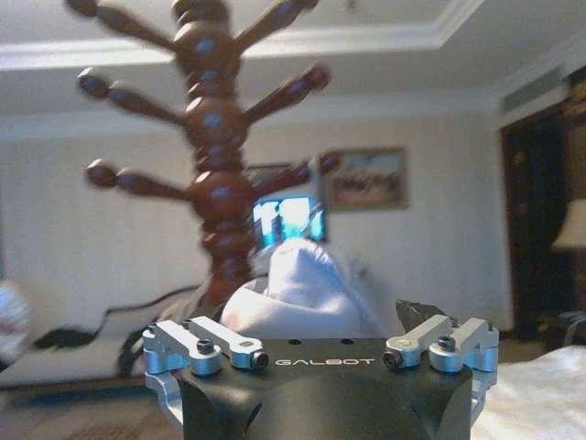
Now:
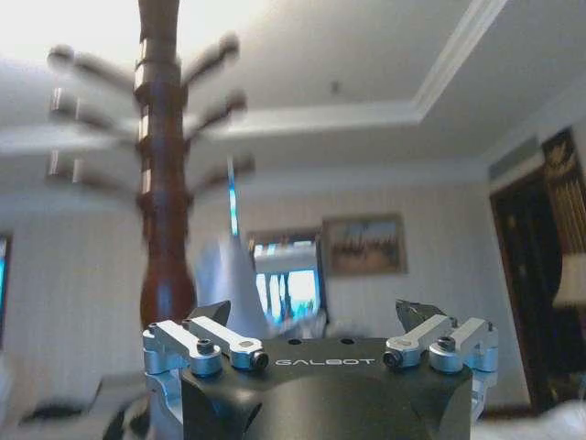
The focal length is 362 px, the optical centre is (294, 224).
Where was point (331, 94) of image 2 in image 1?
[347, 12]
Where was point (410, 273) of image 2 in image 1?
[412, 208]
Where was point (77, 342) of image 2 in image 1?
[79, 272]
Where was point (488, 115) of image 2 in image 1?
[516, 41]
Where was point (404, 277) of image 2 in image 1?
[405, 211]
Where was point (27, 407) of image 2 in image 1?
[38, 331]
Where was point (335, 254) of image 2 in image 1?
[337, 187]
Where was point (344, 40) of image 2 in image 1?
out of view
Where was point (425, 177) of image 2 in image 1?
[435, 107]
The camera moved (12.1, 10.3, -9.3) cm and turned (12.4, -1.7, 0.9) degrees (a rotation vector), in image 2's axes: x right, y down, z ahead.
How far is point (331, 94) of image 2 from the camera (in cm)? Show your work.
In image 1: (347, 12)
Lens distortion: small
With the camera's turn undone = (347, 12) rotated by (-12.4, 1.7, -0.9) degrees = (350, 105)
Disparity in x = 350 - 331 = 19 px
Pixels from centre = 350 - 294 = 56 px
Depth = (focal length · move right - pixels from centre · move ahead) / disparity = (362 · 12.1 - 56 · (-9.3)) / 19 = (4380.2 - (-520.8)) / 19 = 4901 / 19 = 257.9 cm
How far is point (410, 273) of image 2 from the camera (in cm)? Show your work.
In image 1: (412, 208)
Lens distortion: small
With the camera's turn undone = (412, 208) rotated by (-12.4, 1.7, -0.9) degrees = (426, 285)
Disparity in x = 426 - 410 = 16 px
Pixels from centre = 426 - 294 = 132 px
Depth = (focal length · move right - pixels from centre · move ahead) / disparity = (362 · 12.1 - 132 · (-9.3)) / 16 = (4380.2 - (-1227.6)) / 16 = 5607.8 / 16 = 350.5 cm
